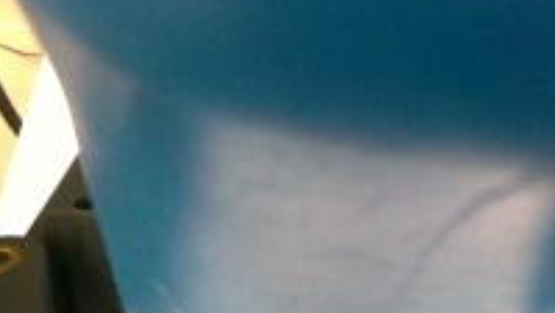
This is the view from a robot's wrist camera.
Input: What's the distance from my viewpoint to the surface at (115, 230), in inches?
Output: 2.5 in
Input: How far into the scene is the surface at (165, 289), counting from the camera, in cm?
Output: 6.6 cm
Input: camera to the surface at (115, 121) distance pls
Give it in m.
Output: 0.047 m
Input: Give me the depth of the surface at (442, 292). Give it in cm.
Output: 5.7 cm
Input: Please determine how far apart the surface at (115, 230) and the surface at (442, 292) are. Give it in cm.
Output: 3.3 cm
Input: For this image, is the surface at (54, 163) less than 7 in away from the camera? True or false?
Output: false
